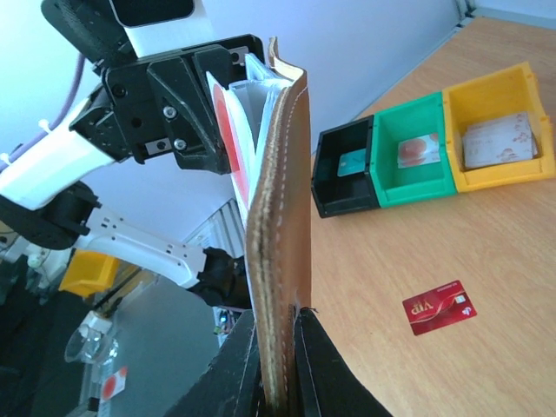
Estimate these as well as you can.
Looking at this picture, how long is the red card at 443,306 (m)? 0.085 m
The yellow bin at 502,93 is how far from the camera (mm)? 532 mm
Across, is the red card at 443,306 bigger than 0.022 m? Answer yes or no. Yes
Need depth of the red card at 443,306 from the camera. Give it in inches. 18.3 in
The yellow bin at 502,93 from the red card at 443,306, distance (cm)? 34.6 cm
